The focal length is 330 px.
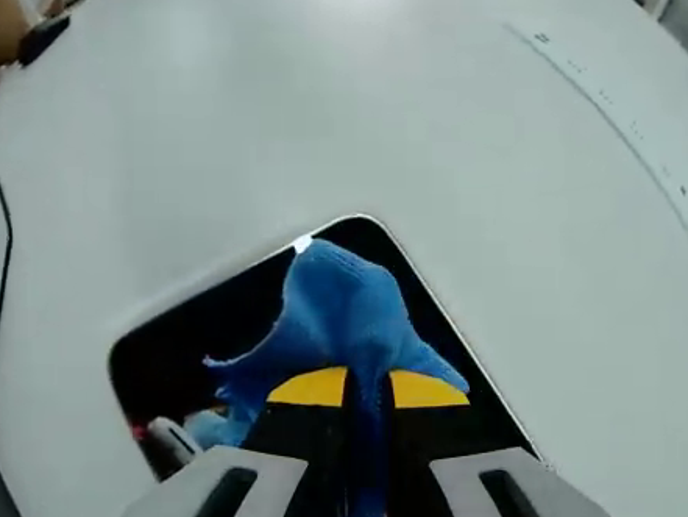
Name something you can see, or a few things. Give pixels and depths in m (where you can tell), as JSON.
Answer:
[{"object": "blue cloth", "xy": [336, 317], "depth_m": 0.120}, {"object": "black mirror", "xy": [208, 324]}]

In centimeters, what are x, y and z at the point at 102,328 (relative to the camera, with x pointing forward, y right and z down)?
(14.1, -13.1, 4.2)

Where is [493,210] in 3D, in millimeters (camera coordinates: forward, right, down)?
(165, 81, -25)

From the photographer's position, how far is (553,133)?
0.604ft

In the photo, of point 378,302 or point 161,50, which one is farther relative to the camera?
point 161,50

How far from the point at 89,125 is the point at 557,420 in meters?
0.364

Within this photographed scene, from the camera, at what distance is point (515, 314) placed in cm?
14.7

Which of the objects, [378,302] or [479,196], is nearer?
[378,302]

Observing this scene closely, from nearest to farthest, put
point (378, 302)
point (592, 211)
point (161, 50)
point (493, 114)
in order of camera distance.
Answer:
point (378, 302), point (592, 211), point (493, 114), point (161, 50)

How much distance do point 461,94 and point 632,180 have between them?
15.4 centimetres

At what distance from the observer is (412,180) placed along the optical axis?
0.170 m

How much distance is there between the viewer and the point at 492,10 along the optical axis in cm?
23.7

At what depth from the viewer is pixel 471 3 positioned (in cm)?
23.8

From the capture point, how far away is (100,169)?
172mm

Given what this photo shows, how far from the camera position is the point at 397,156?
0.174 metres

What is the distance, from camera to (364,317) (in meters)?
0.118

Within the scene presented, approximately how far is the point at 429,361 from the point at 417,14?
0.273 metres

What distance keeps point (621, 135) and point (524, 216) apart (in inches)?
6.10
